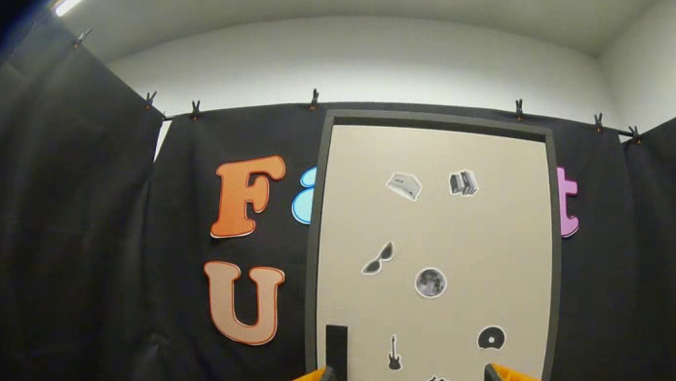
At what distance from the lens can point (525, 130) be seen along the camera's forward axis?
1.579 ft

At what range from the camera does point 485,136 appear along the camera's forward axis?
1.594 feet

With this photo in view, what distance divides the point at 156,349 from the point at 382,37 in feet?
7.444

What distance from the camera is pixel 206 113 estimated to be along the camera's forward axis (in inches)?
60.26

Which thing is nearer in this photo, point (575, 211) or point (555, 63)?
point (575, 211)

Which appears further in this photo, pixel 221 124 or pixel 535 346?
pixel 221 124

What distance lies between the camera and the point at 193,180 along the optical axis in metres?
1.373

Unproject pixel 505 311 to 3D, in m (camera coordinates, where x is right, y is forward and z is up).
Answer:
(0.237, 0.383, -0.198)

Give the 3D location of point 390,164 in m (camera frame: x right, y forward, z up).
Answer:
(0.079, 0.493, 0.048)

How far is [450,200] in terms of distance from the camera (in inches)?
18.00

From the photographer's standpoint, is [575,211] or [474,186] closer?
[474,186]

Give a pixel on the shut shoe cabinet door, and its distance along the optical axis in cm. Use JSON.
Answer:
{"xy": [434, 303], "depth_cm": 40.7}

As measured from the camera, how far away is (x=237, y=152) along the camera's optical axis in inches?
53.83

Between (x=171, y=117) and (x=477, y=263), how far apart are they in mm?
1732

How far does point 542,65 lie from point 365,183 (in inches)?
79.71

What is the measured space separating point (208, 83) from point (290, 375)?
1791 mm

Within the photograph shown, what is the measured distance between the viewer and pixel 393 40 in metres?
1.815

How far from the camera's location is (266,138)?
4.460 feet
